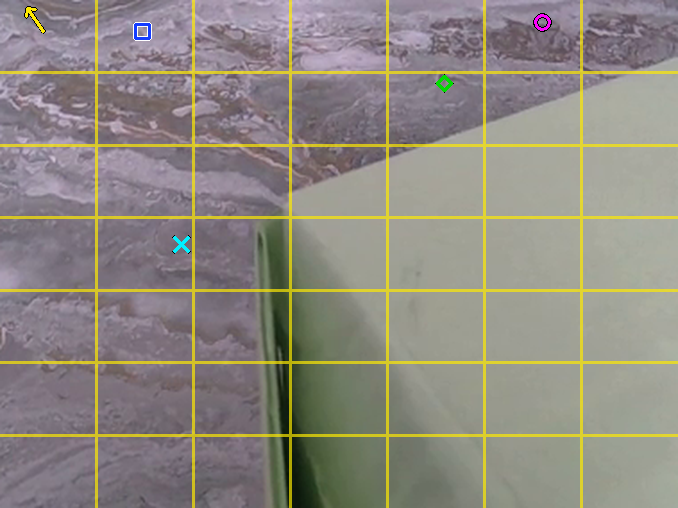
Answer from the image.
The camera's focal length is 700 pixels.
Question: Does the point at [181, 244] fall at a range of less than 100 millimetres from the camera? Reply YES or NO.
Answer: NO

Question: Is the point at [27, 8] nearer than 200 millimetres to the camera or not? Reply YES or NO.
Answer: NO

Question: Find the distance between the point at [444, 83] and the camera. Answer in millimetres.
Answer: 273 millimetres

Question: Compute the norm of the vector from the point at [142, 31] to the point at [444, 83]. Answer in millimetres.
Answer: 120 millimetres

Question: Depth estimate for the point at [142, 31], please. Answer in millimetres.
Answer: 279 millimetres

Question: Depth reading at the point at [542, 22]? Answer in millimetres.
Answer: 304 millimetres

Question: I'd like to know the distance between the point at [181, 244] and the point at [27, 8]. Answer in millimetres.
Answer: 141 millimetres

